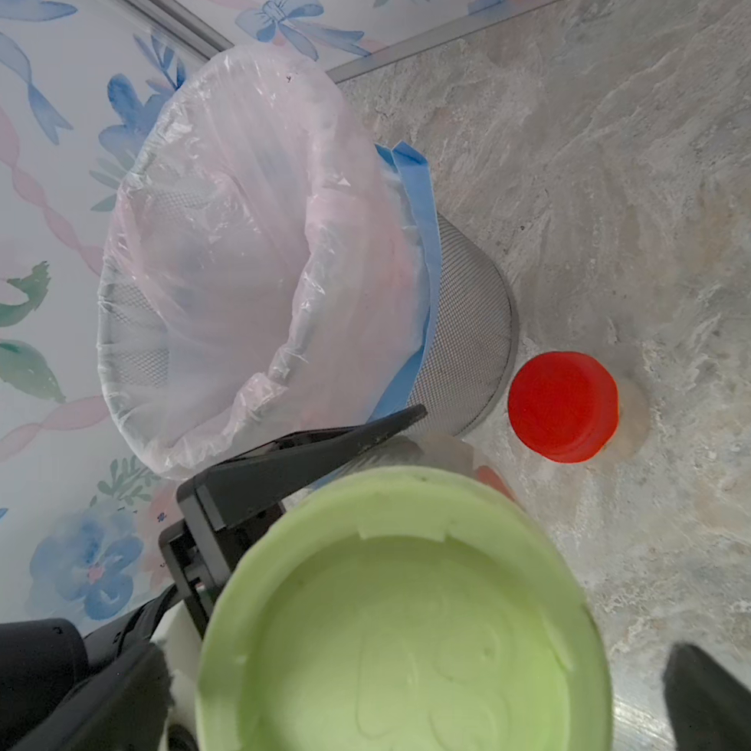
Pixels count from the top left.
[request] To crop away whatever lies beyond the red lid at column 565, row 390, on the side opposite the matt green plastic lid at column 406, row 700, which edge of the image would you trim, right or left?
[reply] right
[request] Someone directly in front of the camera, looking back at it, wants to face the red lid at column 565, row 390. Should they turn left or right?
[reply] left
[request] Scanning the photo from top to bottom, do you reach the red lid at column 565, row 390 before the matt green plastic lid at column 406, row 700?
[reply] yes
